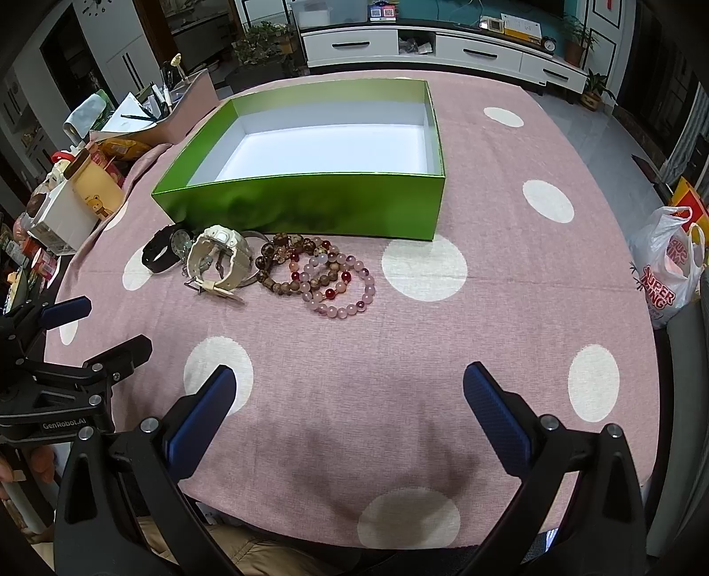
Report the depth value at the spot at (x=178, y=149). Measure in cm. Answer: 39.3
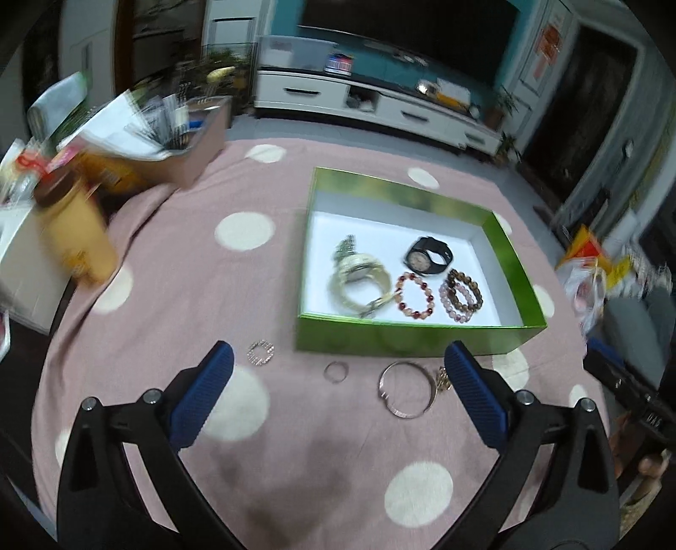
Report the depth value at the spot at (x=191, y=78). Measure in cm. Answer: 120.9
